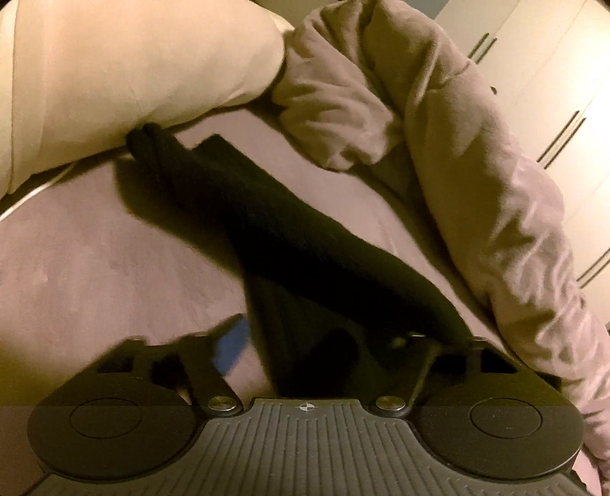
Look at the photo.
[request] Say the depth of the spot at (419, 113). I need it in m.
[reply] Its depth is about 0.302 m.
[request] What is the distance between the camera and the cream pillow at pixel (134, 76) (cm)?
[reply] About 11.1 cm.
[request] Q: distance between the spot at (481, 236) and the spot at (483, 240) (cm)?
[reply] Best guess: 0.5 cm.
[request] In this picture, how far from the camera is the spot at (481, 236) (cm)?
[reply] Somewhere near 29.4 cm.
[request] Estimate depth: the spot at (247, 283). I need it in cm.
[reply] About 16.3 cm from the camera.
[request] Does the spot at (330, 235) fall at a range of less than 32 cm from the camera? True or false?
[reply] True.
